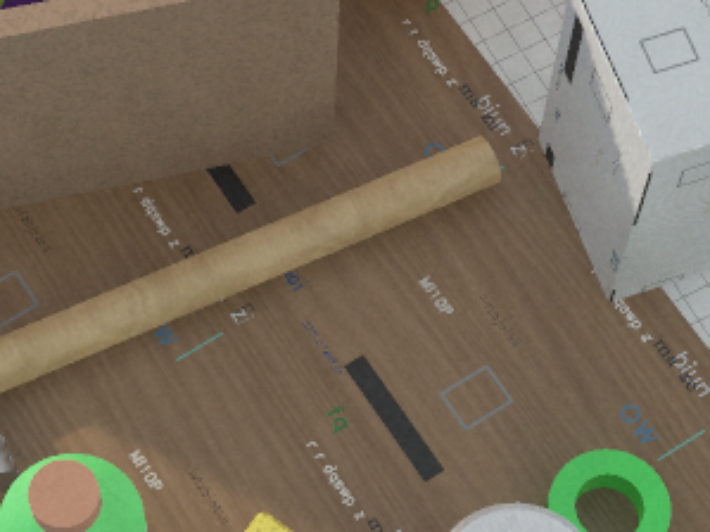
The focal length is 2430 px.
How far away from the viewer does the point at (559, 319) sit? about 1193 millimeters
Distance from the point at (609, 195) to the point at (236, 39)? about 188 millimeters
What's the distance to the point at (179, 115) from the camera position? about 1161 millimeters
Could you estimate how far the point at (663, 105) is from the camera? about 1064 millimeters
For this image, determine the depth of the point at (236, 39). about 1106 millimeters
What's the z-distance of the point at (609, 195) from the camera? about 1136 millimeters
